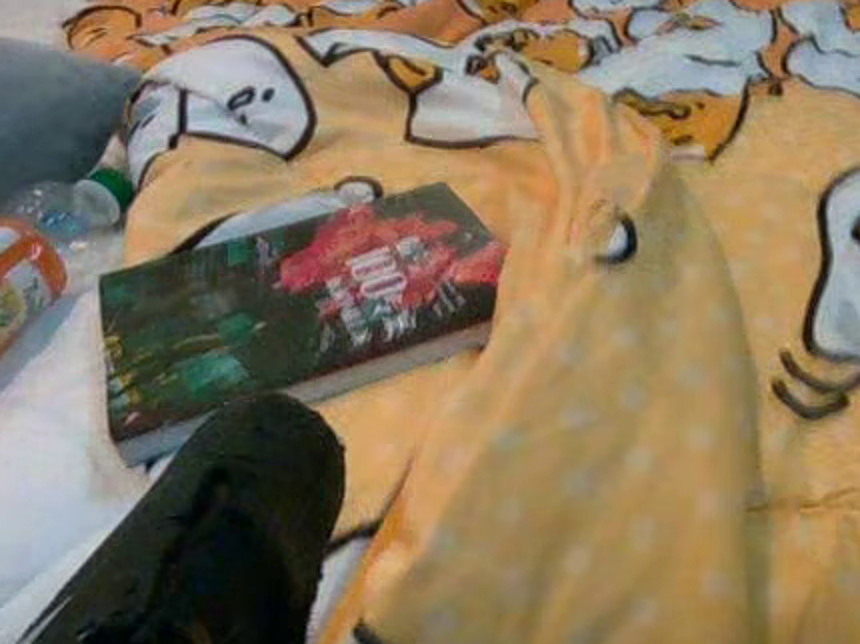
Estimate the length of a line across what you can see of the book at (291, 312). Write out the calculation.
True span ≈ 19.4 cm
Opposite edges: (107, 374), (496, 244)
Span in pixels = √((496 - 107)² + (374 - 244)²) = 410 px
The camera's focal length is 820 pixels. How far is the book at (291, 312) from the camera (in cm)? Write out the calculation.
Distance = focal length × true span / span in pixels = 820 × 19.4 / 410 = 38.8 cm
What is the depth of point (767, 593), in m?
0.31
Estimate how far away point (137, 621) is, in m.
0.06
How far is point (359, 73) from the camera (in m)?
0.55
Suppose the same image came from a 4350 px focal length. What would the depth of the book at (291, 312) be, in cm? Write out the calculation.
Distance = focal length × true span / span in pixels = 4350 × 19.4 / 410 = 205.8 cm
